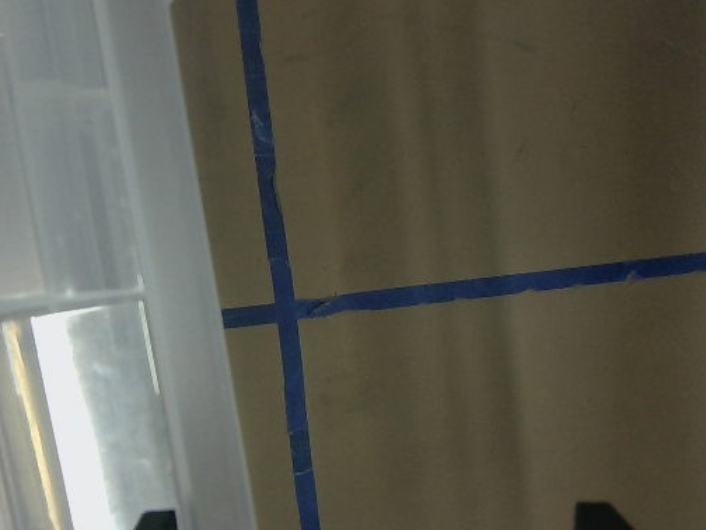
What's the depth of pixel (674,121) in this frame in centimeters? Digits only.
33.2
the depth at pixel (680,467) in centimeters? Digits only.
35.3
distance camera pixel (455,189)
Answer in centimeters. Digits only.
32.6
